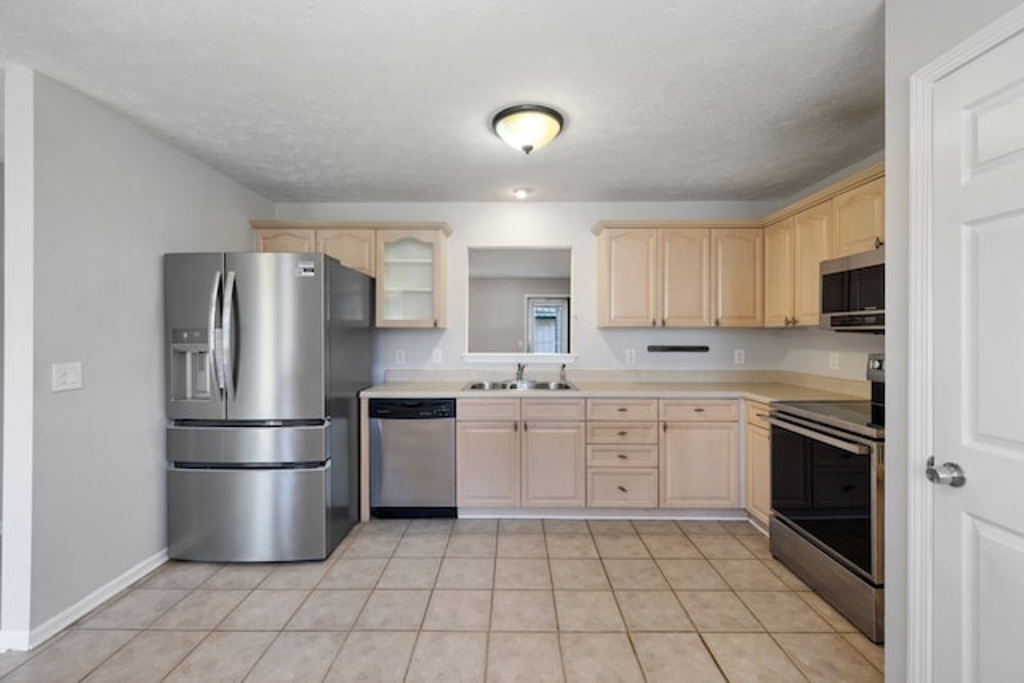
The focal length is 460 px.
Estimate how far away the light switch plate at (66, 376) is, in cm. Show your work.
Opposite edges: (51, 376), (82, 376)
True size ≈ 13.8 cm
Apparent size = 82 - 51 = 31 px
Depth = focal length * true size / apparent size = 460 * 13.8 / 31 = 204.8 cm
